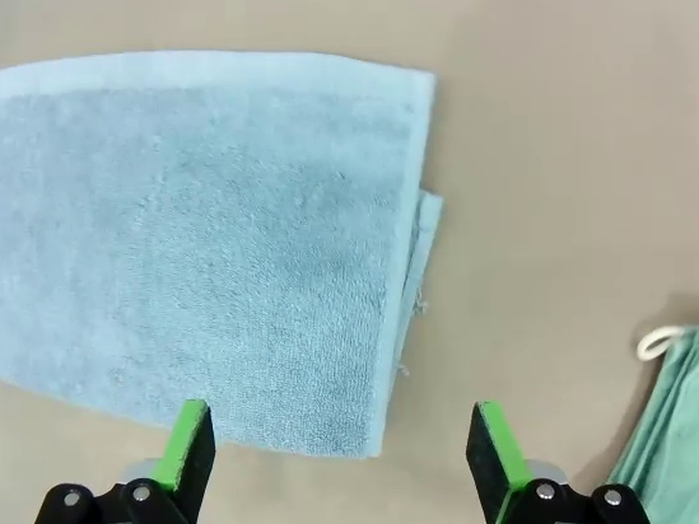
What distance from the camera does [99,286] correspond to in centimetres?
22.2

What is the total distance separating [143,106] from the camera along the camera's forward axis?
20.0 cm

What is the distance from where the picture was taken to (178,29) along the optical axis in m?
0.19

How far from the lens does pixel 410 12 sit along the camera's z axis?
19.0cm

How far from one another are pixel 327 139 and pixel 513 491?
16.4 centimetres

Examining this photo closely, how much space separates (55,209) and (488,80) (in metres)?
0.23

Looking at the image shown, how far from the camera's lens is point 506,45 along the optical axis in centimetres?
19.2

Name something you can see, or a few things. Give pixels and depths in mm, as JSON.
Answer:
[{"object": "green towel", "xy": [691, 424], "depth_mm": 207}]

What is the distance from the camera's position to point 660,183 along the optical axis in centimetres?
20.4

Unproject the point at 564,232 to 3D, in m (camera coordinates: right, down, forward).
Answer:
(0.107, -0.015, 0.212)

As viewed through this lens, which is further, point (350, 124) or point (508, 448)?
point (350, 124)

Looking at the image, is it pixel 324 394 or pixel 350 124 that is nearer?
pixel 350 124

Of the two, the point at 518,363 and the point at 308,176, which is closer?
the point at 308,176

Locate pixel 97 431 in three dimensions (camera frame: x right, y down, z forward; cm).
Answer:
(-15.8, 10.6, 24.4)

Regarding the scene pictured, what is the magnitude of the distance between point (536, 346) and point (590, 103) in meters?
0.13

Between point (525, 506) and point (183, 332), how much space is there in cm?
19.2

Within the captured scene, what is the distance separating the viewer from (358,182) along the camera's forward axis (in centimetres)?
20.8

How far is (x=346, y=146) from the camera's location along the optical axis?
0.670ft
